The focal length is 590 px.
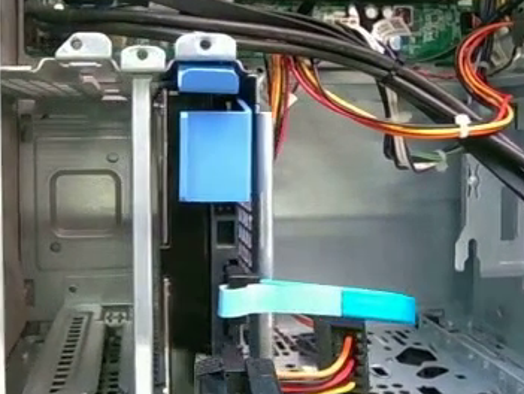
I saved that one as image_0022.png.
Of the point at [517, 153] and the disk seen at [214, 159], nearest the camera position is the disk seen at [214, 159].
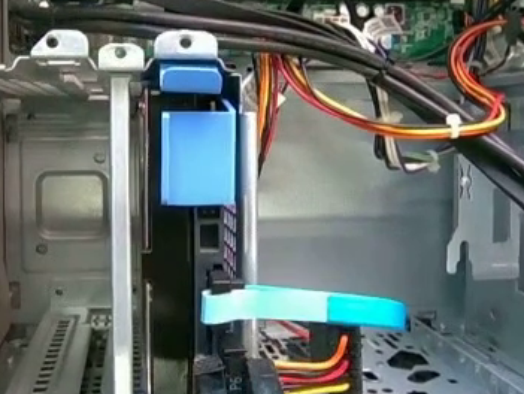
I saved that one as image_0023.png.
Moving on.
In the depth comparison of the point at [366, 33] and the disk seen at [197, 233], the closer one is the disk seen at [197, 233].
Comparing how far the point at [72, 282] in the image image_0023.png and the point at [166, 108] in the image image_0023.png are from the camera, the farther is the point at [72, 282] in the image image_0023.png.
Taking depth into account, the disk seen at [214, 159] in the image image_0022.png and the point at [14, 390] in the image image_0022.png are 130 millimeters apart.
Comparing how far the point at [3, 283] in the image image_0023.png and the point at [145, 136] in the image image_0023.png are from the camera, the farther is the point at [3, 283] in the image image_0023.png.
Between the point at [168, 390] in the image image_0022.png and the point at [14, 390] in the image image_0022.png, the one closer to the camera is the point at [168, 390] in the image image_0022.png.
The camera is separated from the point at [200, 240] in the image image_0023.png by 170 millimeters.
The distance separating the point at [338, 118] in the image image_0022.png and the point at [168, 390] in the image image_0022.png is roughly 201 millimeters.
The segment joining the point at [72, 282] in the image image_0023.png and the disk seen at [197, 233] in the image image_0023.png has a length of 164 millimeters.
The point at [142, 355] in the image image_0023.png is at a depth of 171 millimeters.
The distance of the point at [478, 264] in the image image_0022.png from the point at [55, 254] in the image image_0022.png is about 215 millimeters.
